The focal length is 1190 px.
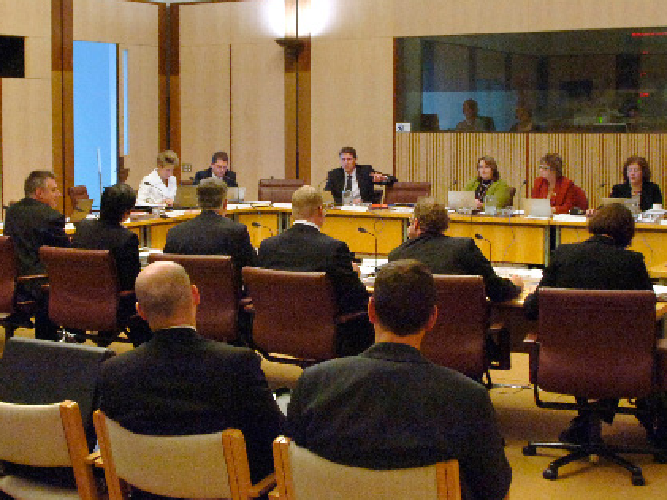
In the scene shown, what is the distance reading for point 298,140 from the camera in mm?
14323

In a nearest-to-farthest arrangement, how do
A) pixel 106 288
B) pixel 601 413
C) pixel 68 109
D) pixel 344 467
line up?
pixel 344 467, pixel 601 413, pixel 106 288, pixel 68 109

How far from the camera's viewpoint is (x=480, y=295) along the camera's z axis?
18.5 ft

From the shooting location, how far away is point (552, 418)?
6.63 meters

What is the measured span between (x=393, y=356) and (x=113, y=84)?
1164 cm

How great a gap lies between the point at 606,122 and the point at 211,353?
9644 mm

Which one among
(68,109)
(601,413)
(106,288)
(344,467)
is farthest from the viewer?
(68,109)

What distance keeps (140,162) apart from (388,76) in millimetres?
3286

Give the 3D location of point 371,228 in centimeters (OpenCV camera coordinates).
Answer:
(35, -20, 1130)

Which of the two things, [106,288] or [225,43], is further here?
[225,43]

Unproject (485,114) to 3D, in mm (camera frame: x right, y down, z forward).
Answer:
(1652, -1481, 13234)

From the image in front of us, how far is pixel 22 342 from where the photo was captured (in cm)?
411

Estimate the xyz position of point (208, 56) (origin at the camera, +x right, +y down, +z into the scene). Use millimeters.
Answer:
(-1566, -2427, 14827)

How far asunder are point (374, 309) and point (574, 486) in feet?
7.86

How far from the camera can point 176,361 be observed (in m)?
3.57

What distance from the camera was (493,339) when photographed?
19.7 feet

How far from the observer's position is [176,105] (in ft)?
49.6

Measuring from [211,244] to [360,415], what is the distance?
3825mm

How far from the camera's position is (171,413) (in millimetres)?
3525

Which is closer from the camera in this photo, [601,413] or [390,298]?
[390,298]

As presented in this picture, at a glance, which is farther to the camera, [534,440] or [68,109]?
[68,109]

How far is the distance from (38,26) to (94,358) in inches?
389

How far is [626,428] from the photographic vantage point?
649 centimetres
